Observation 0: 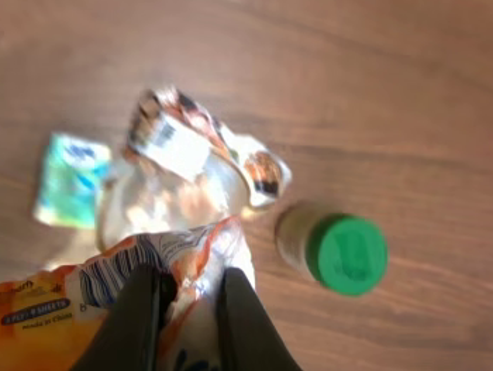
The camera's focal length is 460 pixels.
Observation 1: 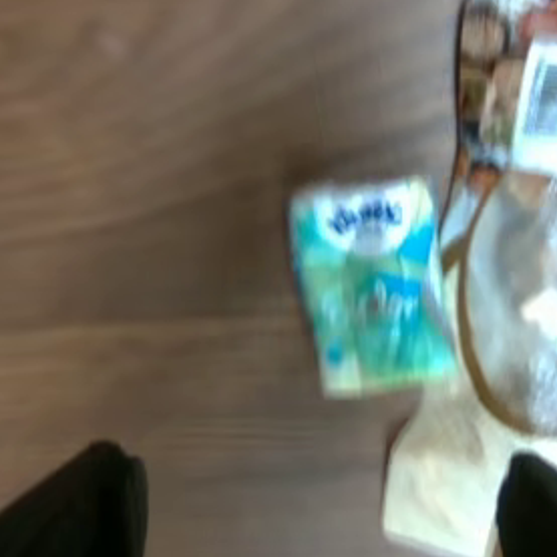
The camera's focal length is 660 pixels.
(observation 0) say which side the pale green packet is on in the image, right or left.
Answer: left
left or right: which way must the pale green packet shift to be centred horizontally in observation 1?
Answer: left
